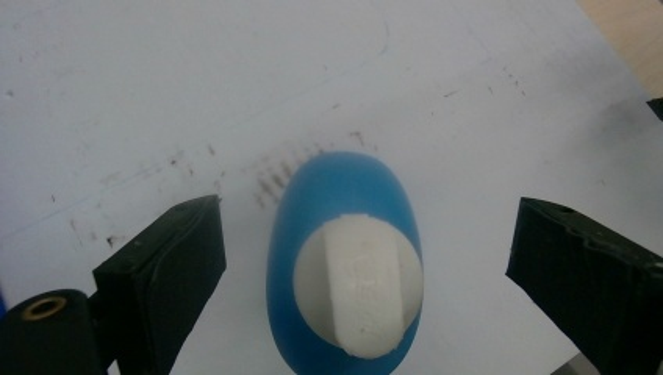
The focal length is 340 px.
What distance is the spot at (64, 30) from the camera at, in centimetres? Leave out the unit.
29.7
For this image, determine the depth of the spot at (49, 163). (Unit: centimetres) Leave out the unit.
27.0
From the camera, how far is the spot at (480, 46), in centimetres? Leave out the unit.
32.7
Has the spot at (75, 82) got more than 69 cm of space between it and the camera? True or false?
False
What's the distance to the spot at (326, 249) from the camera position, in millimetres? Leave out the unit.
82
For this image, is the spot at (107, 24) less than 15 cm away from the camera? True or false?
False
